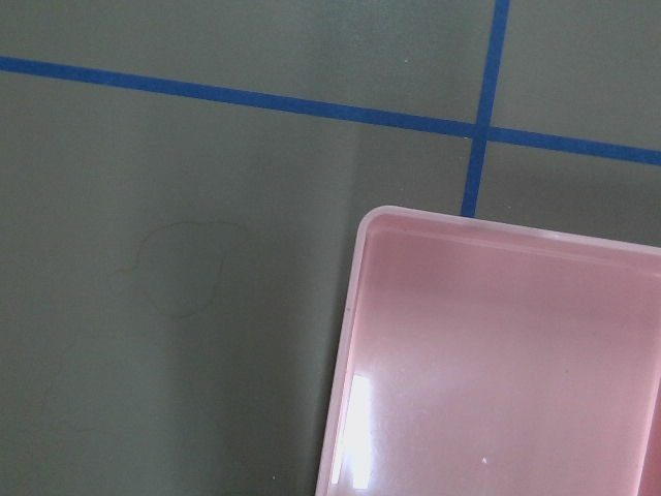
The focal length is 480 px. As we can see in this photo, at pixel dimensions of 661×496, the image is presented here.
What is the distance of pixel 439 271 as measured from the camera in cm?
33.7

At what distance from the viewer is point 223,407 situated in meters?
0.349

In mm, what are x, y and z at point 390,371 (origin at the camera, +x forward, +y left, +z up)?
(341, -42, -89)

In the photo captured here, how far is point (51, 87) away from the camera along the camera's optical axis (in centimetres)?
34.2

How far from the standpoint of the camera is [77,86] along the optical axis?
0.342 metres

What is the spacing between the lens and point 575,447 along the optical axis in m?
0.339

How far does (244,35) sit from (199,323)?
208 mm

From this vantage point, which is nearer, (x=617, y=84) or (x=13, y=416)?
(x=617, y=84)

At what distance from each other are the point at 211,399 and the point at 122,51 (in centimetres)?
25.8

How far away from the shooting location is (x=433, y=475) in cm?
34.2

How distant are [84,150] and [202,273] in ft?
0.403

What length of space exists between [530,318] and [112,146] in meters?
0.322

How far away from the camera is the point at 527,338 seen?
33.8cm

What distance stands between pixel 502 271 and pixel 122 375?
285 millimetres

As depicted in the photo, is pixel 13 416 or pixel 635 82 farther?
pixel 13 416

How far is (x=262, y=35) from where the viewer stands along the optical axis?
0.337 m

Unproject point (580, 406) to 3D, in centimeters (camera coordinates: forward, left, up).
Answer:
(33.8, -17.7, -11.4)

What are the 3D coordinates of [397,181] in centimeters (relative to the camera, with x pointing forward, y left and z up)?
(33.8, -4.6, 4.6)

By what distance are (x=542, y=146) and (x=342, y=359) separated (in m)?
0.212

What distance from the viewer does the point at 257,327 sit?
0.346m
